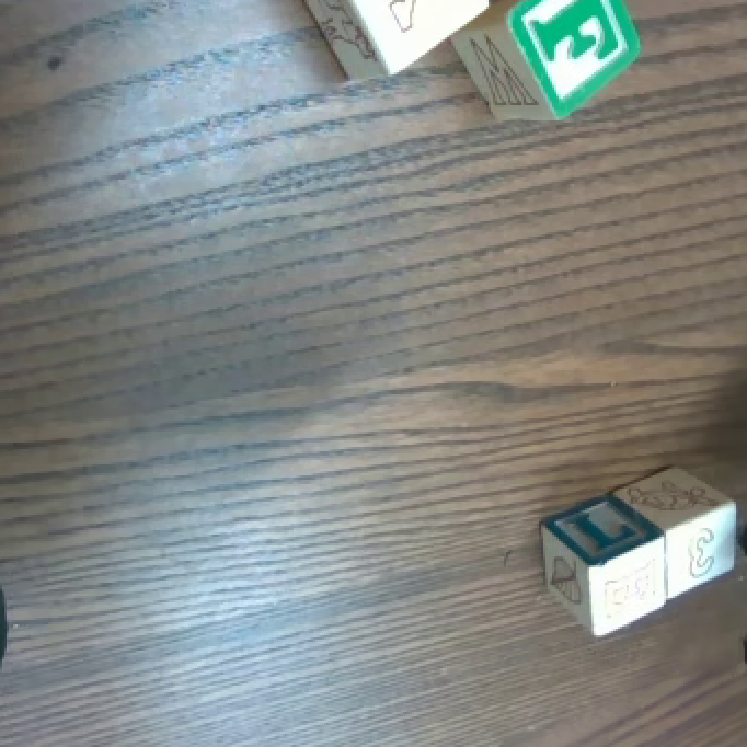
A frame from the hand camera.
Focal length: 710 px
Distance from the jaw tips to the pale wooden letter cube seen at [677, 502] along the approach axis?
0.135 m
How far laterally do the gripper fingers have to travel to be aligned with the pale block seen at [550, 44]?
Right 0.045 m
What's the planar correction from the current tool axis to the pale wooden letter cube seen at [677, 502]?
Right 0.113 m and down 0.088 m
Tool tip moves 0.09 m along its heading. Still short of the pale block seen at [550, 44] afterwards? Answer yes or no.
Yes
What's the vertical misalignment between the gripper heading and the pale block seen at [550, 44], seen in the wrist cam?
Up 0.064 m
